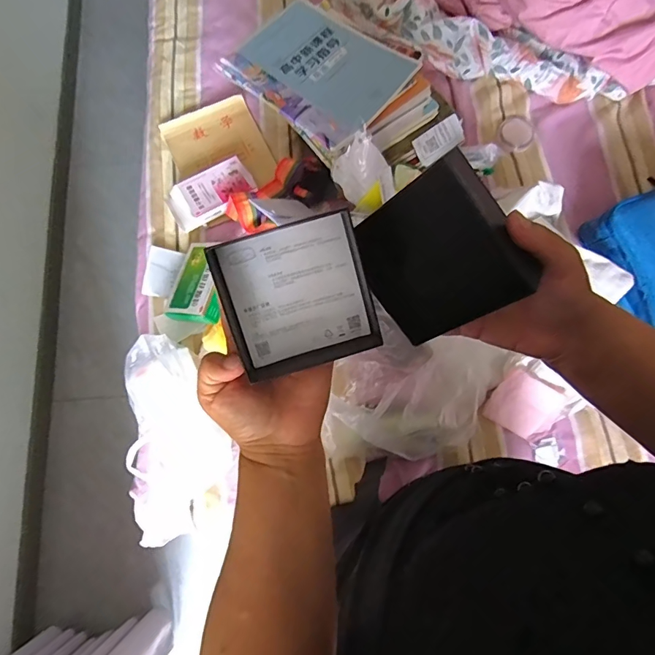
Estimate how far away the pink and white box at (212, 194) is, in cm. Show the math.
Opposite edges: (172, 214), (251, 174)
True size ≈ 17.7 cm
Size in pixels = √((251 - 172)² + (214 - 174)²) = 89 px
Focal length ≈ 440 px
Distance from the camera = focal length · true size / size in pixels = 440 · 17.7 / 89 = 87.5 cm
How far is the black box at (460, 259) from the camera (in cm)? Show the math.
Opposite edges: (431, 165), (525, 298)
True size ≈ 11.3 cm
Size in pixels = √((525 - 431)² + (298 - 165)²) = 163 px
Distance from the camera = focal length · true size / size in pixels = 440 · 11.3 / 163 = 30.5 cm
